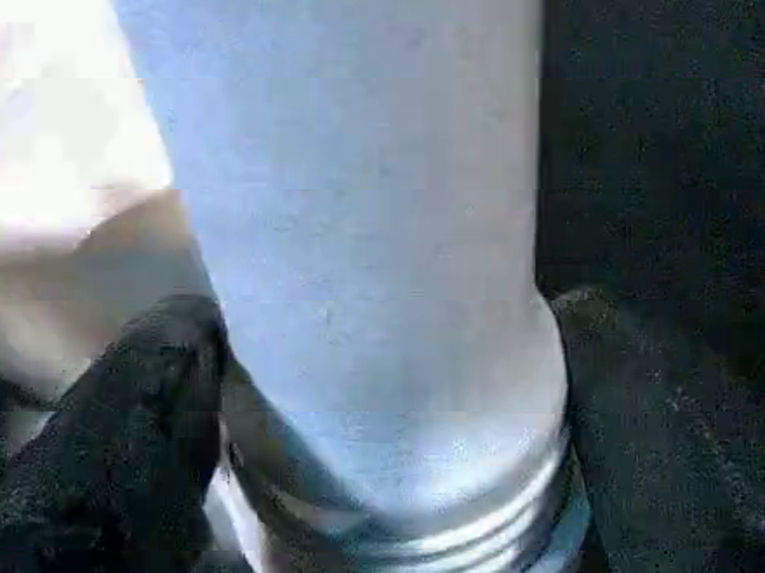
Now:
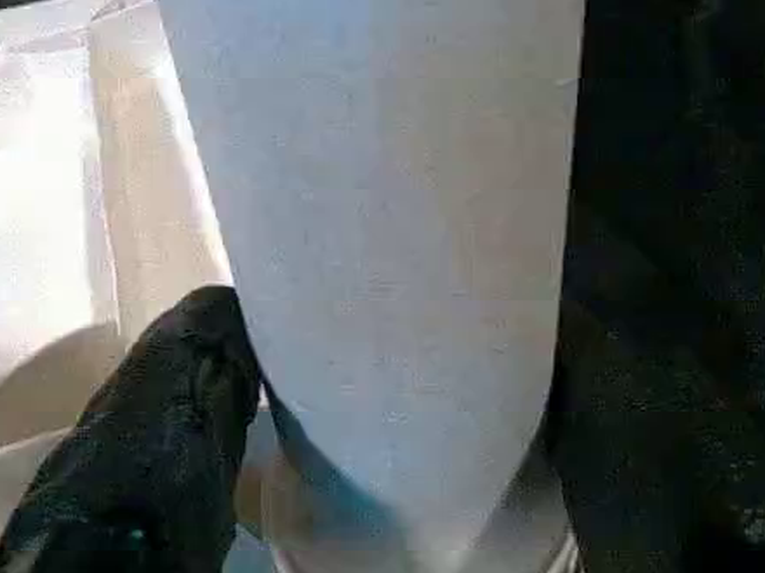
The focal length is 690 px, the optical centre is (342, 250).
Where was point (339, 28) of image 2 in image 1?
moved
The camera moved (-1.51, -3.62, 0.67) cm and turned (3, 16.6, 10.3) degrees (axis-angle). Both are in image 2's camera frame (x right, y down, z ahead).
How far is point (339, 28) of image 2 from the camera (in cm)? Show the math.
Same point in image 1: it moved, so can't triangulate
Depth ≈ 4.9 cm
